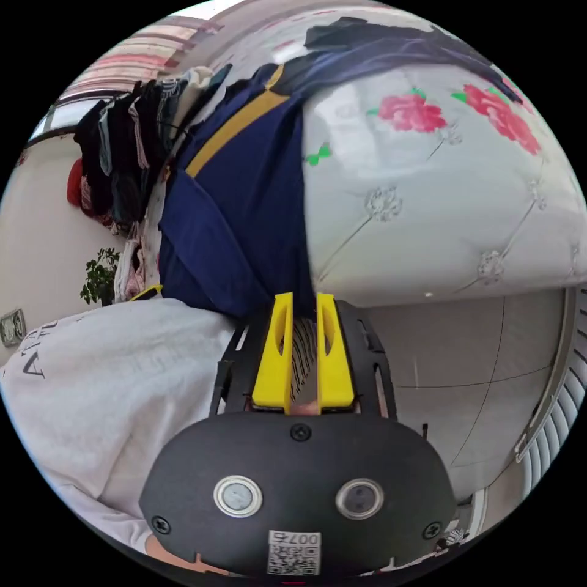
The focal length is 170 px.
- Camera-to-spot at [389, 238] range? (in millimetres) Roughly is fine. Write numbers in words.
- One hundred fifty-four millimetres
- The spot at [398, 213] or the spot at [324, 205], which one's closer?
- The spot at [398, 213]
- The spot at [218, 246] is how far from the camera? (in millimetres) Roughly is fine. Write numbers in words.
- Three hundred one millimetres
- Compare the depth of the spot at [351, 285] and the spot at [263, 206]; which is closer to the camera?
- The spot at [351, 285]
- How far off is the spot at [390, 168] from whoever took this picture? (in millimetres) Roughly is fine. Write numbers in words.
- One hundred thirty-nine millimetres
